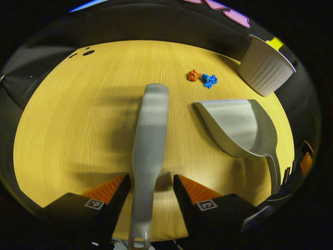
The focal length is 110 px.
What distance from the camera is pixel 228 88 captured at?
277mm

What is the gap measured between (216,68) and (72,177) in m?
0.51

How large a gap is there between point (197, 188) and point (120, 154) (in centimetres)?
11.8

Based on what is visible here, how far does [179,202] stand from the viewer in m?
0.10

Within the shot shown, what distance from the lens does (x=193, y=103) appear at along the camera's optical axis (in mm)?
221

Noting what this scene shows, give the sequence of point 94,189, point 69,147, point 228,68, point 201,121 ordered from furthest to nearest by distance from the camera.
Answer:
point 228,68 → point 201,121 → point 69,147 → point 94,189

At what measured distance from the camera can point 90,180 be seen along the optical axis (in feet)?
0.39

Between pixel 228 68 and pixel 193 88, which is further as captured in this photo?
pixel 228 68

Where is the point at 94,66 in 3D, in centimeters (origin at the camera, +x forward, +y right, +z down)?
(22.6, -19.8, -19.4)

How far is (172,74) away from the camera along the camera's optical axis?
0.25m

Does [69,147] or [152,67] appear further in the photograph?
[152,67]

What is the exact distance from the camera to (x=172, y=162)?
6.32 inches

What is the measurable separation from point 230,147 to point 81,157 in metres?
0.24

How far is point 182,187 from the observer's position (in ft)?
0.34

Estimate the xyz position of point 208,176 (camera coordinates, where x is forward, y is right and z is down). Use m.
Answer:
(0.158, 0.073, 0.096)

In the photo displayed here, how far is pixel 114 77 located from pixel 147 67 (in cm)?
9.0

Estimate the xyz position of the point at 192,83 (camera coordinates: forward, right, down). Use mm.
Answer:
(252, 67, -116)

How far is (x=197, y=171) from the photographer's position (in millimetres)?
160

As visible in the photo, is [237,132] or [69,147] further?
[237,132]

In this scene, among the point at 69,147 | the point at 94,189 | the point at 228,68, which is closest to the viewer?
the point at 94,189

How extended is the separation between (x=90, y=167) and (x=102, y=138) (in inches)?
2.27

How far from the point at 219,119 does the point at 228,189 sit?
0.524 feet

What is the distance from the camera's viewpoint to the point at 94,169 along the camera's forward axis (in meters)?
0.13
